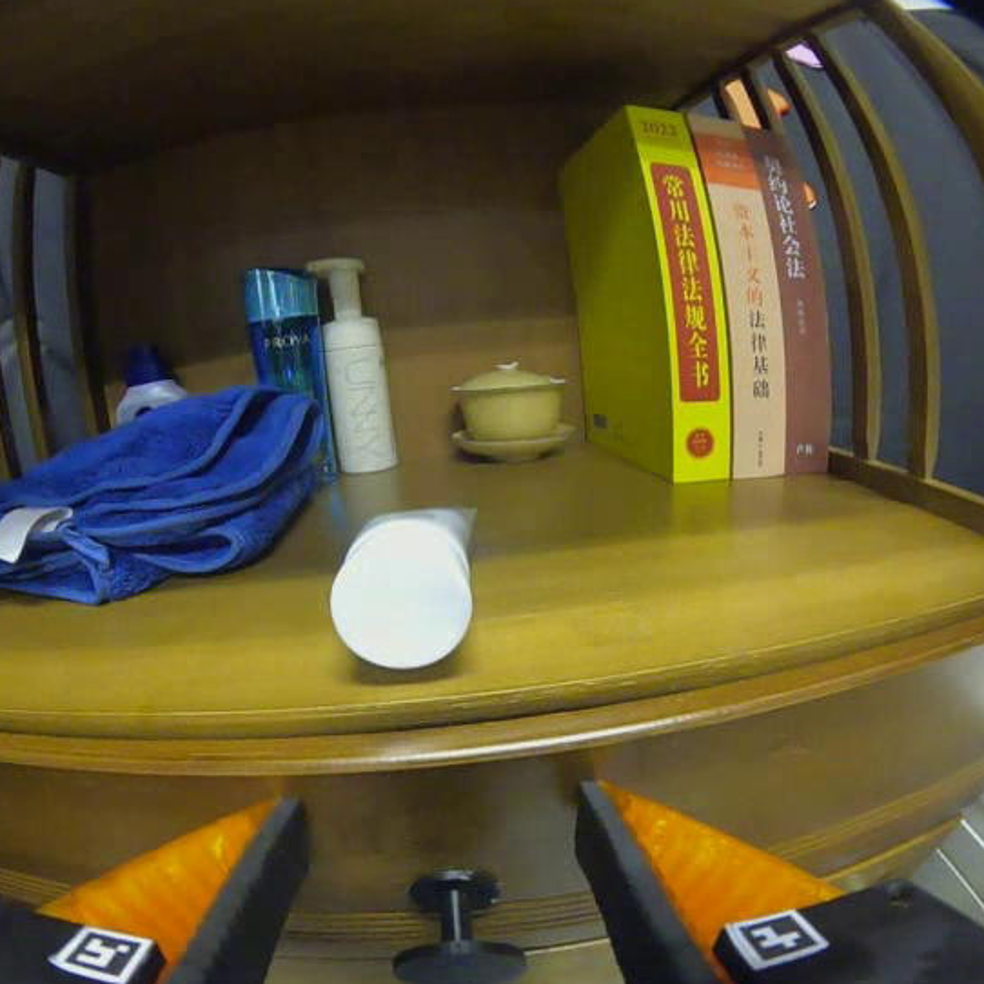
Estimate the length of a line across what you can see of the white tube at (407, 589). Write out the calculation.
Real span ≈ 3.6 cm
Endpoints: (331, 588), (471, 590)
Span in pixels = √((471 - 331)² + (590 - 588)²) = 140 px
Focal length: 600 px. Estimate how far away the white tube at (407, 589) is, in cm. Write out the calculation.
Distance = focal length × real span / span in pixels = 600 × 3.6 / 140 = 15.4 cm
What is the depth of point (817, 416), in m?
0.306
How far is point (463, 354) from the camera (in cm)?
44.7
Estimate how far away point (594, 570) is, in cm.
21.4
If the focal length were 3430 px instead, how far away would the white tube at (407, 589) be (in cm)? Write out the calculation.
Distance = focal length × real span / span in pixels = 3430 × 3.6 / 140 = 88.2 cm
